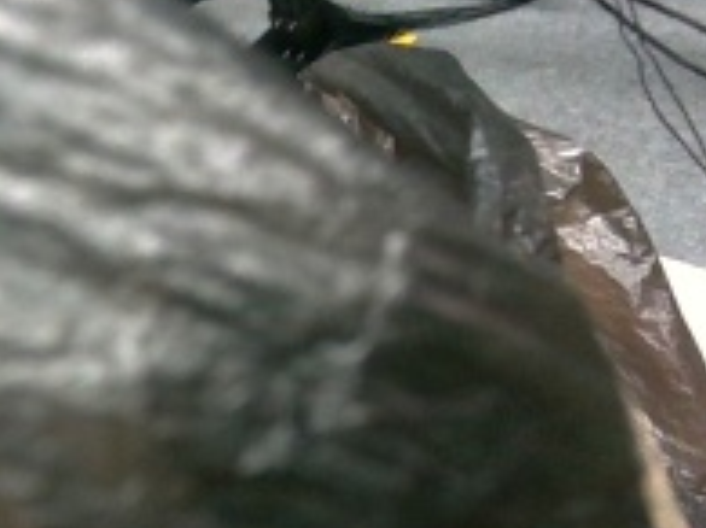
The distance from the camera to the surface at (581, 113) is 1.53 m.
The segment joining the surface at (421, 1) and the surface at (581, 132) has a length of 0.56 m.
From the viewpoint of this photo, the surface at (606, 153) is 1.45 m away.
From the surface at (682, 59) to the surface at (581, 113) it is 0.24 m.
